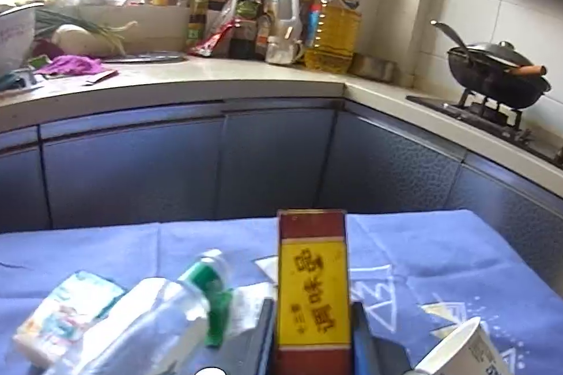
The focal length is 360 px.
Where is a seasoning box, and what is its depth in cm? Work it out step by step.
Location: (313, 295)
Edge pixels: (276, 297), (350, 297)
Span in the image = 350 - 276 = 74 px
Actual span ≈ 2.4 cm
Distance = focal length * actual span / span in the image = 360 * 2.4 / 74 = 11.7 cm
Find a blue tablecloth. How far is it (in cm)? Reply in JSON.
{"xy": [450, 258], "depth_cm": 43.7}
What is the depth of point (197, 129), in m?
0.671
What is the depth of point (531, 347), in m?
0.316
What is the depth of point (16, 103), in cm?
37.0
